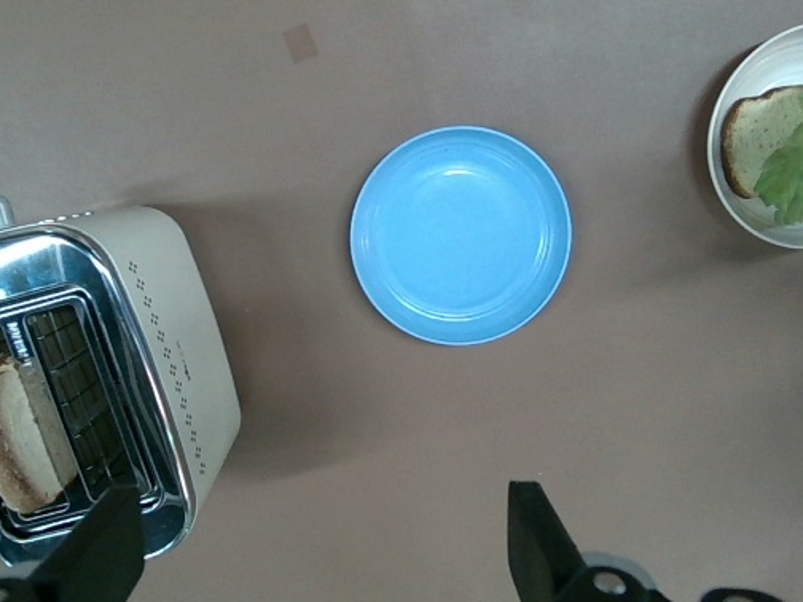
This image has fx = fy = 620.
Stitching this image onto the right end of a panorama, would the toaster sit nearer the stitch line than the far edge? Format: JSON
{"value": "yes"}

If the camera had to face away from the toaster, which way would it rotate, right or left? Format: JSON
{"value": "right"}

